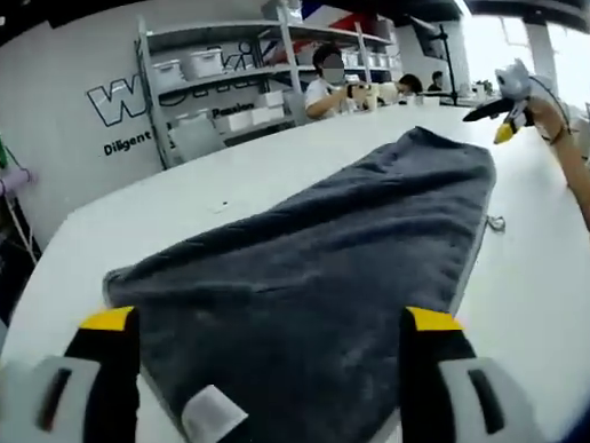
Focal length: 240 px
more distant of the surface at [232, 125] / the surface at [481, 277]	the surface at [232, 125]
far object the surface at [182, 69] vs the surface at [177, 232]	the surface at [182, 69]
distance camera to the surface at [150, 110]	1.89 meters
Distance (the surface at [182, 69], the surface at [312, 22])	2.37 meters
camera proximity the surface at [312, 22] vs the surface at [241, 302]	the surface at [241, 302]
estimated 3D distance, the surface at [241, 302] to the surface at [150, 110]	2.47 meters
est. distance the surface at [232, 125] to the surface at [177, 232]	2.08 meters
